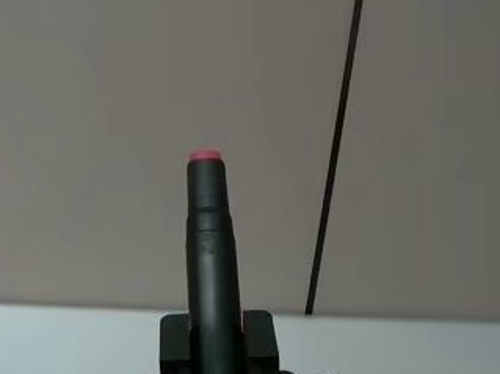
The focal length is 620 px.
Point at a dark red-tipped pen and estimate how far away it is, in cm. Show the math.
Position in the image: (207, 251)
Edges: (188, 305), (238, 302)
Span in pixels = sqrt((238 - 188)^2 + (305 - 302)^2) = 50 px
Real span: about 1.3 cm
Distance from the camera = focal length * real span / span in pixels = 620 * 1.3 / 50 = 16.1 cm
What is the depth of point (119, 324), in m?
0.360
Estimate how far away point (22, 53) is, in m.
0.308
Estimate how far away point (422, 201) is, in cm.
33.8
